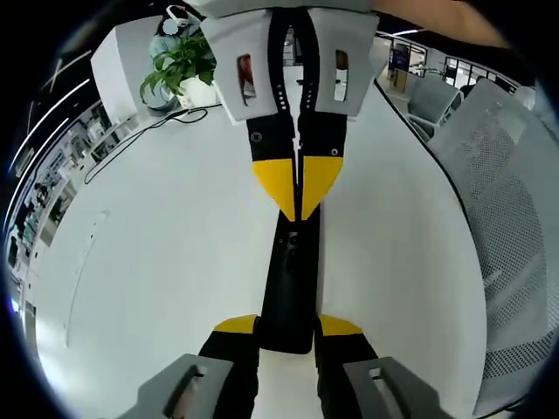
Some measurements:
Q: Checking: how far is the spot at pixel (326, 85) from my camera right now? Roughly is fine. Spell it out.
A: six centimetres
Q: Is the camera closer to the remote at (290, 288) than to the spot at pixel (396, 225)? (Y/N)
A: Y
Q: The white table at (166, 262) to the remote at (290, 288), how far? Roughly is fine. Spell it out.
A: thirteen centimetres
